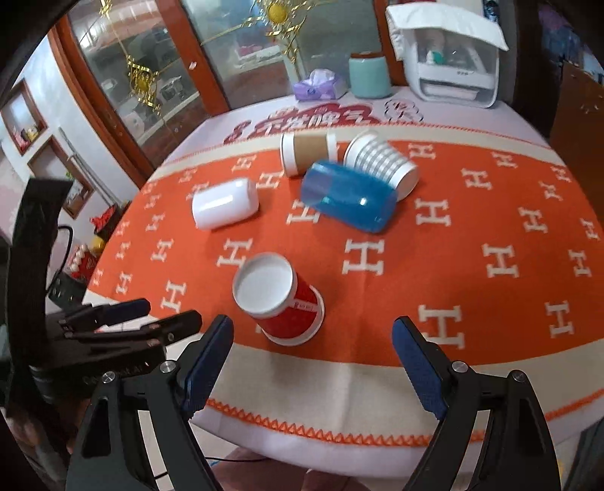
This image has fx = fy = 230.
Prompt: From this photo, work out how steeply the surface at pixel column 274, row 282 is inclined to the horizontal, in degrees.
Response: about 5°

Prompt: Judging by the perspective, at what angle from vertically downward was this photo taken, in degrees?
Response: about 39°

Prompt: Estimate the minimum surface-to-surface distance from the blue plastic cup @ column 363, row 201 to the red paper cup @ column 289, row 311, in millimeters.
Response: about 89mm

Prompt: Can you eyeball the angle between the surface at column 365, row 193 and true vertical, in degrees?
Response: about 70°

